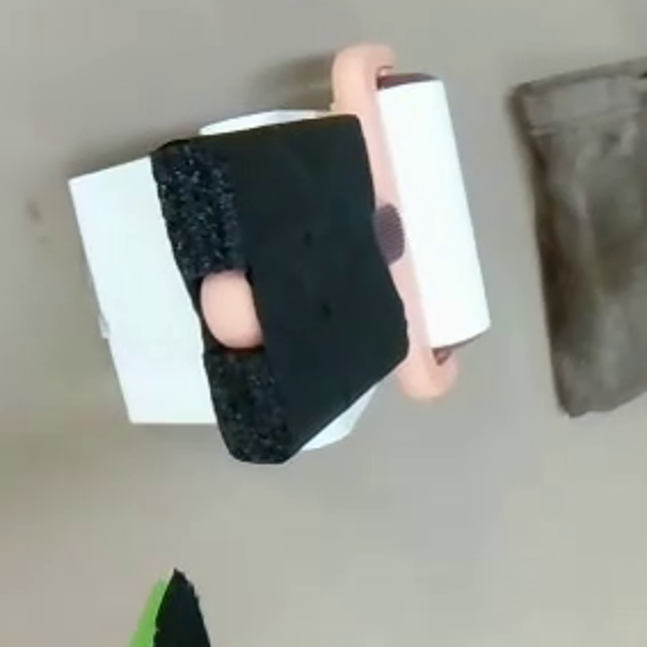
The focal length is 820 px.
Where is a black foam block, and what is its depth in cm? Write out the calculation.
Pixel: (273, 204)
Opposite edges: (252, 131), (321, 427)
Apparent span = √((321 − 252)² + (427 − 131)²) = 304 px
Actual span ≈ 7.5 cm
Distance from the camera = focal length × actual span ÷ apparent span = 820 × 7.5 ÷ 304 = 20.2 cm
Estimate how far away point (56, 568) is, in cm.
32.7
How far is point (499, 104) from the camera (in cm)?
37.1
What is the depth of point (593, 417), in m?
0.414
